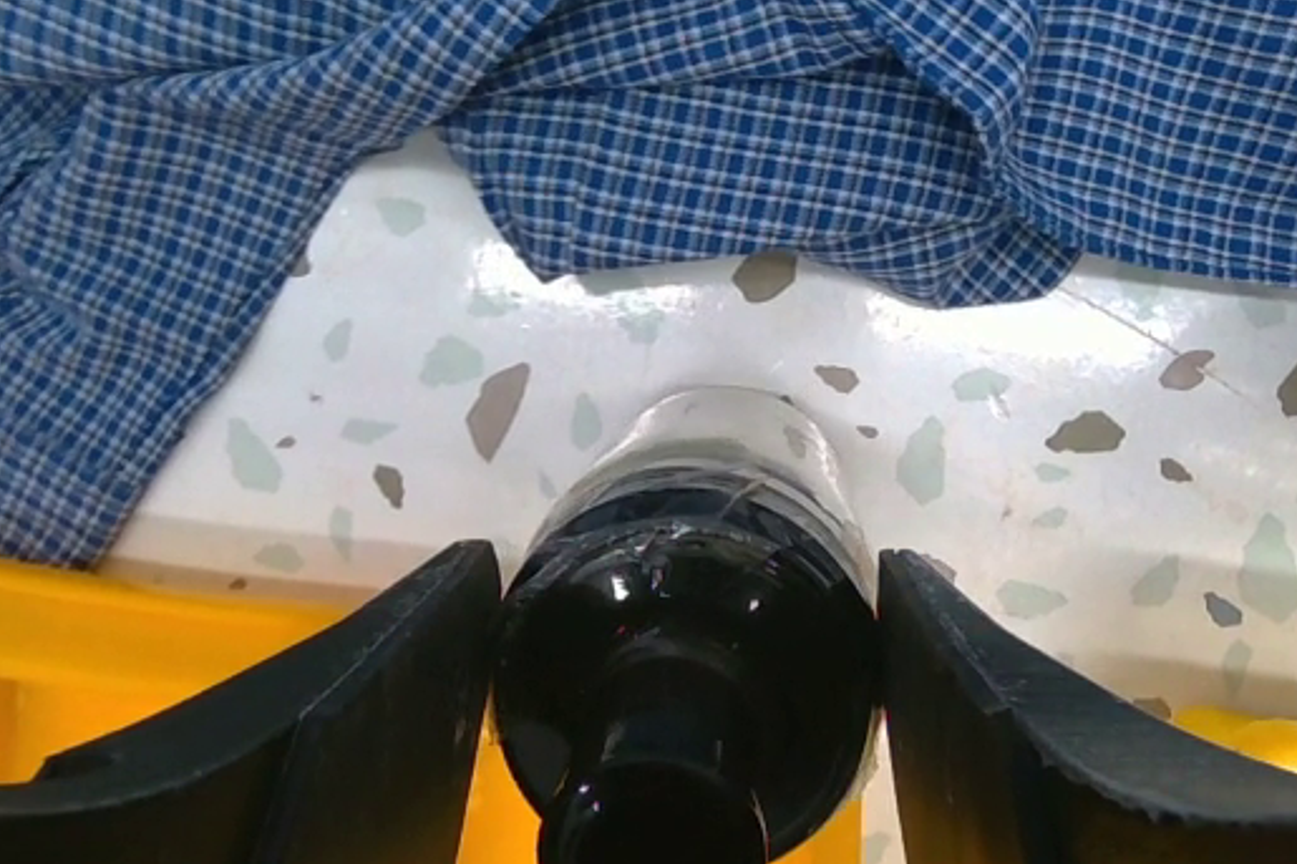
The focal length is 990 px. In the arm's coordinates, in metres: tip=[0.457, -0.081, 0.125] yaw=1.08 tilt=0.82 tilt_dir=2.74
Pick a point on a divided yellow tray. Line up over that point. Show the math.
Divided yellow tray: at (39, 661)
Where the gripper would land: (687, 568)
Gap right in the picture ≈ -0.162 m
Gap up in the picture ≈ -0.038 m
Picture right, in the arm's axes = (cos(yaw), sin(yaw)) = (cos(1.08), sin(1.08)) = (0.471, 0.882)
Picture up, in the arm's axes = (-sin(yaw), cos(yaw)) = (-0.882, 0.471)
Move = gap right * picture right + gap up * picture up = -0.162 * (0.471, 0.882) + (-0.038) * (-0.882, 0.471) = (-0.043, -0.161) m
Goal = tip + move = (0.457, -0.081) + (-0.043, -0.161) = (0.414, -0.242) m
Length of the move = sqrt((-0.043)^2 + (-0.161)^2) = 0.167 m
Lined up before moving (within 0.02 m)? 0.167 >= 0.02, so no
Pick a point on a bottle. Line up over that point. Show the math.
Bottle: at (688, 661)
Where the gripper would land: (687, 568)
Gap right in the picture ≈ 0.005 m
Gap up in the picture ≈ -0.004 m
Picture right, in the arm's axes = (cos(yaw), sin(yaw)) = (cos(1.08), sin(1.08)) = (0.471, 0.882)
Picture up, in the arm's axes = (-sin(yaw), cos(yaw)) = (-0.882, 0.471)
Move = gap right * picture right + gap up * picture up = 0.005 * (0.471, 0.882) + (-0.004) * (-0.882, 0.471) = (0.006, 0.003) m
Goal = tip + move = (0.457, -0.081) + (0.006, 0.003) = (0.463, -0.078) m
Length of the move = sqrt(0.006^2 + 0.003^2) = 0.007 m
Lined up before moving (within 0.02 m)? 0.007 < 0.02, so yes
